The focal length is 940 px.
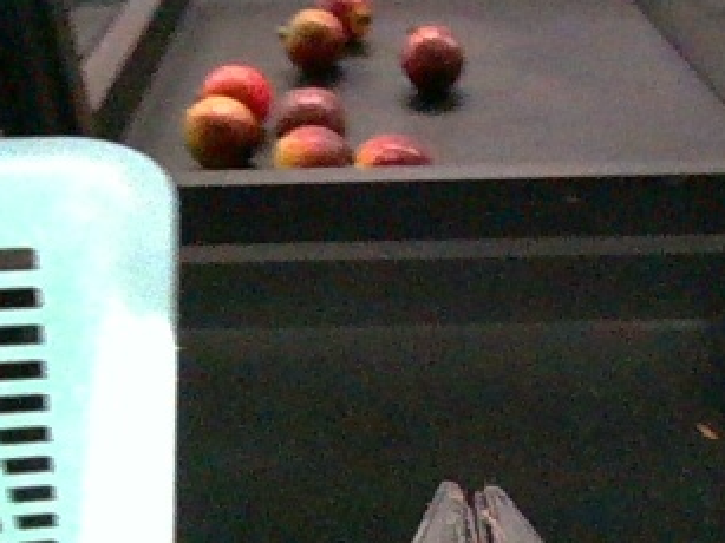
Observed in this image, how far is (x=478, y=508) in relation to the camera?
91 mm

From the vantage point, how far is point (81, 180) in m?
0.294

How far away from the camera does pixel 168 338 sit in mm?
263

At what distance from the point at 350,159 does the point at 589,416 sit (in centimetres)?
37.2

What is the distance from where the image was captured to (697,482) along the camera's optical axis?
24.53 inches

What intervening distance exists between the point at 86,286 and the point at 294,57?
2.977 feet

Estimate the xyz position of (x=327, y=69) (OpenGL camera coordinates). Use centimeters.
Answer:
(-4.3, 24.9, -117.5)

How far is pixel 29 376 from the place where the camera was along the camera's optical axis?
33.6 centimetres

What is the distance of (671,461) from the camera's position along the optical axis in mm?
641

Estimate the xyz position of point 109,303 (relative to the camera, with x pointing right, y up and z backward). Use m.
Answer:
(-0.072, -0.009, -0.270)

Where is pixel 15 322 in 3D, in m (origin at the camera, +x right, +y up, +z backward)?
(-0.115, -0.017, -0.315)

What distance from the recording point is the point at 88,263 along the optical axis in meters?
0.305

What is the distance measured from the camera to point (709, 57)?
3.695ft

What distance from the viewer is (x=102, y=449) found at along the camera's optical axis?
232 mm
